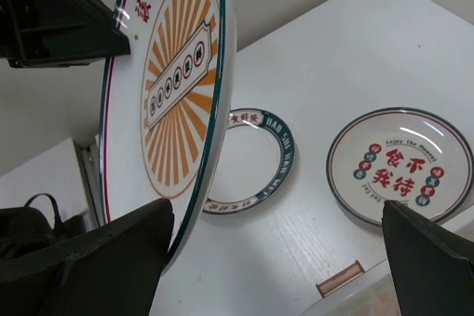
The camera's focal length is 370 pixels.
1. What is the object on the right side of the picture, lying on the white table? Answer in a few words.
A plate with red characters
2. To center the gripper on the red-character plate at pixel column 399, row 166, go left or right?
Right
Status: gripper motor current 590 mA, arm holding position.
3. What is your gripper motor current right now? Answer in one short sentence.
My gripper motor current is 590 mA.
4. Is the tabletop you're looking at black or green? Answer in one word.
White
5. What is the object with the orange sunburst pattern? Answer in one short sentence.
It is a decorated plate.
